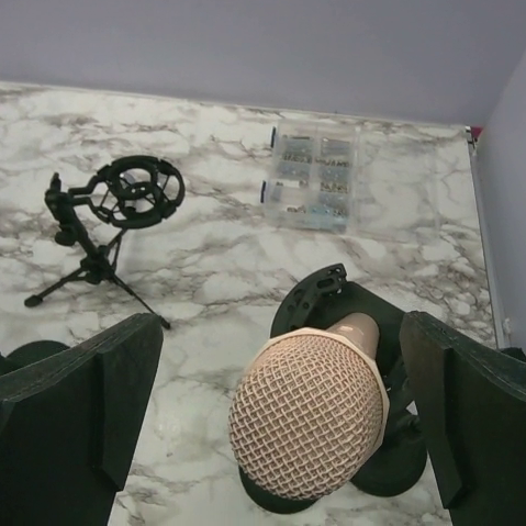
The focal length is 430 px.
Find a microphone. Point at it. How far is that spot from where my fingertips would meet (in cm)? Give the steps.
Where the fingertips would meet: at (279, 322), depth: about 14.9 cm
Microphone: at (308, 416), depth: about 11.7 cm
Forward = object depth - fingertip depth = 11.7 - 14.9 = -3.2 cm
Right of the fingertips: about 0.9 cm
Down from the fingertips: about 2.1 cm
Straight-line distance = sqrt(forward^2 + right^2 + down^2) = sqrt((-3.2)^2 + 0.9^2 + 2.1^2) = 3.9 cm
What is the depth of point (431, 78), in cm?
73.3
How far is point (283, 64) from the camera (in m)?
0.732
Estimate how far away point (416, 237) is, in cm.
67.5
